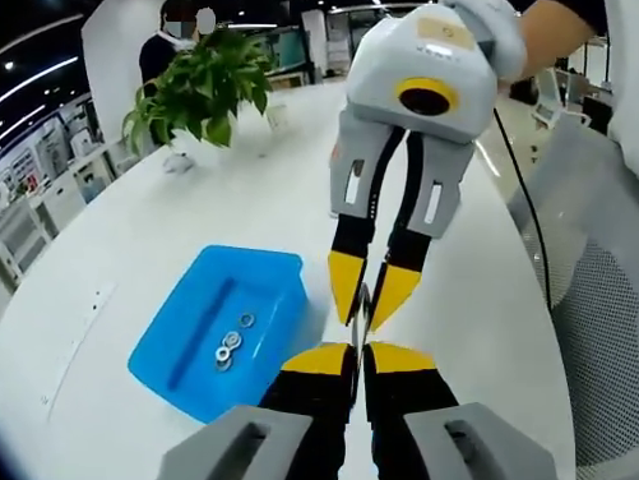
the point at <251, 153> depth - 657 millimeters
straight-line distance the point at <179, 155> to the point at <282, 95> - 956 millimeters
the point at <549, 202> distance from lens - 269 millimeters
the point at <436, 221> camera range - 144 millimeters
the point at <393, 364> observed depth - 87 millimeters
